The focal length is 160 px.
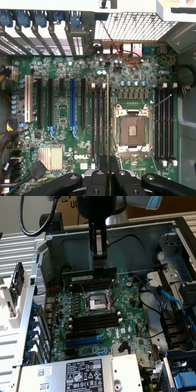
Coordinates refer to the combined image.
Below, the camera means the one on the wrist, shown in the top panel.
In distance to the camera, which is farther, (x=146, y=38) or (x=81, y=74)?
(x=81, y=74)

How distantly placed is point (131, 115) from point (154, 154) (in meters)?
0.092

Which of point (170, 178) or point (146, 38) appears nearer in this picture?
point (146, 38)

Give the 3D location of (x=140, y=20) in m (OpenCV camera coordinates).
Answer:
(0.056, -0.103, 0.214)

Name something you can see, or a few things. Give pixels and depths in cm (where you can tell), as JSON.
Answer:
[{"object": "ram", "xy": [107, 118]}, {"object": "CPU socket", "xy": [132, 130], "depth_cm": 31.6}]

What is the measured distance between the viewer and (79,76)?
31.4 centimetres

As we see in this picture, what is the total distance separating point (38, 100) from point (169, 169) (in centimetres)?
29.2

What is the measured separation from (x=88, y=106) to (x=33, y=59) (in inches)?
5.49

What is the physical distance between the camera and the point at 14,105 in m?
0.294

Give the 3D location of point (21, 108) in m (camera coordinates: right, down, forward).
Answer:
(-0.147, 0.020, 0.303)

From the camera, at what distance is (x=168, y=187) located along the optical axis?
8.2cm

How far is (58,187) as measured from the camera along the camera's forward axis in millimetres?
81

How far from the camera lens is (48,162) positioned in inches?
11.72

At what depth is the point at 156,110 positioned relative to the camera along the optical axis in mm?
320

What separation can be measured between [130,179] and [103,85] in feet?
0.717

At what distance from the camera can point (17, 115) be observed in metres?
0.303

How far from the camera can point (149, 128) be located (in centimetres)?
31.9

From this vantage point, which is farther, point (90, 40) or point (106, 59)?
point (106, 59)
